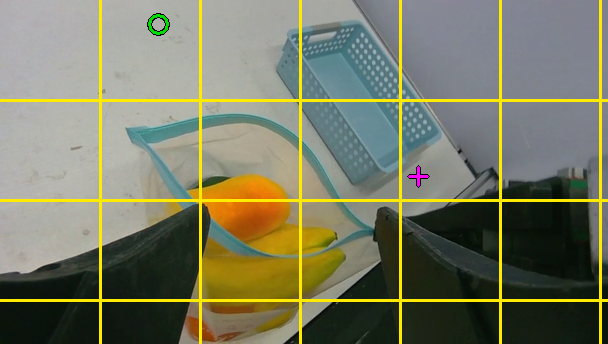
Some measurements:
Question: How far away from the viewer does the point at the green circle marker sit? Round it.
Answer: Roughly 0.52 meters.

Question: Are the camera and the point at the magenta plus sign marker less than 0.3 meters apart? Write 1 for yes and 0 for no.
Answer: 0

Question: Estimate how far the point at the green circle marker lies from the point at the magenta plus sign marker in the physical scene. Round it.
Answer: Roughly 0.57 meters.

